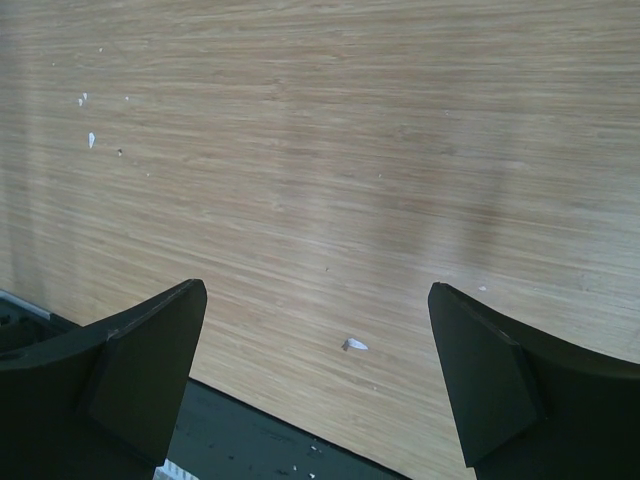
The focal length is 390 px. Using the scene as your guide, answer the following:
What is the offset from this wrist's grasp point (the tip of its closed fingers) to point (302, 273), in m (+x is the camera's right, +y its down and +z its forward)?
(-0.012, 0.009, 0.166)

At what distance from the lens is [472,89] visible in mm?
239

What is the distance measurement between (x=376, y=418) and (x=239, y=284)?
0.520 feet

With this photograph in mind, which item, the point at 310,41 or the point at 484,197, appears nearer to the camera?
the point at 484,197

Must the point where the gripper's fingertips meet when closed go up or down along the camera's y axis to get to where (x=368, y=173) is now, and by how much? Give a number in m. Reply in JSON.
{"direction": "up", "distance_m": 0.065}

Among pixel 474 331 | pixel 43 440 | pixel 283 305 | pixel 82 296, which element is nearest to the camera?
pixel 43 440

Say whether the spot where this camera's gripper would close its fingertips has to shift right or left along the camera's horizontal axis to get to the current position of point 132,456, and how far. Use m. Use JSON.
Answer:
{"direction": "left", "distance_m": 0.043}

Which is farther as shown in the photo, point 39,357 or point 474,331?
point 474,331

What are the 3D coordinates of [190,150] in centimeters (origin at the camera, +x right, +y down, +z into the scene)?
(-11.7, -8.0, 35.0)

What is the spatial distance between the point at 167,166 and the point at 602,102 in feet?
1.100

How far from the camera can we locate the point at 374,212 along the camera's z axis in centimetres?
28.0

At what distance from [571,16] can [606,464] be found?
237 mm

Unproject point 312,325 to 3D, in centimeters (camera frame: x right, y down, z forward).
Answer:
(-0.7, 7.0, 31.8)

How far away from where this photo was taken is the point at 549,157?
0.741 ft

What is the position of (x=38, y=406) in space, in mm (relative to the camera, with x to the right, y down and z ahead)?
(-46, 27, 63)

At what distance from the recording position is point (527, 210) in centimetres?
23.5

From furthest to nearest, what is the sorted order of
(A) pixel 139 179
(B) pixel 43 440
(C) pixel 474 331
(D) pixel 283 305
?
(A) pixel 139 179, (D) pixel 283 305, (C) pixel 474 331, (B) pixel 43 440

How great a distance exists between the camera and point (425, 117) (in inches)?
10.02

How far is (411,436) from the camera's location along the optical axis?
0.960 feet

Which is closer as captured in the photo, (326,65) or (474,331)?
(474,331)

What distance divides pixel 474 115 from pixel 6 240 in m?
0.593

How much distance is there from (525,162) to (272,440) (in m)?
0.308

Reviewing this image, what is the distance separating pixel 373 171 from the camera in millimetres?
276

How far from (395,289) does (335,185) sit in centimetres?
8.8

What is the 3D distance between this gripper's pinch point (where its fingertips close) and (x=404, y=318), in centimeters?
15.1

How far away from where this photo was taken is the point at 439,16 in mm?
242

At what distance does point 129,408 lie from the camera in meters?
0.091
